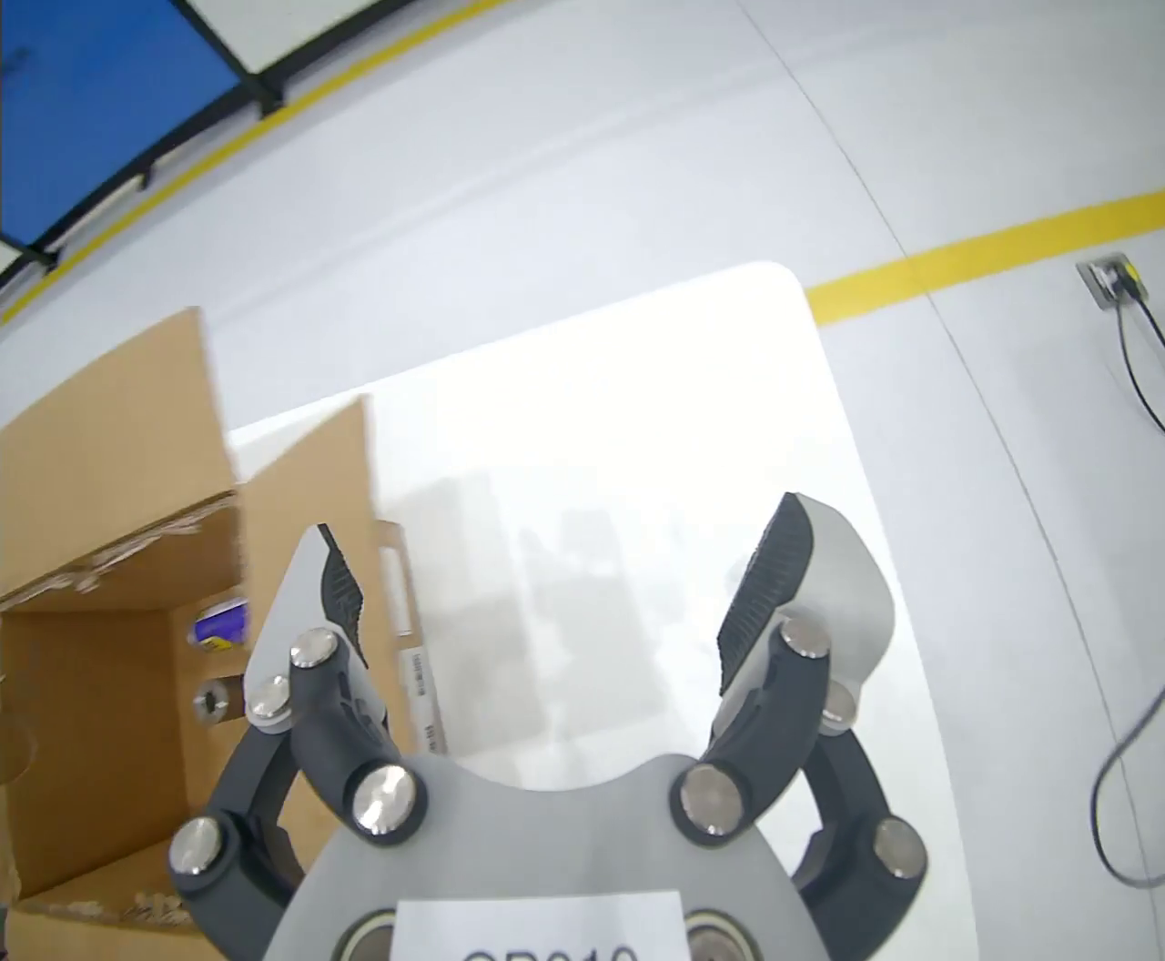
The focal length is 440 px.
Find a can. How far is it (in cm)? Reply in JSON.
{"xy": [220, 629], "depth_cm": 39.8}
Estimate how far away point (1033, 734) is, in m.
0.659
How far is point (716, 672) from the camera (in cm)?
31.4
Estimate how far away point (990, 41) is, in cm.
100.1
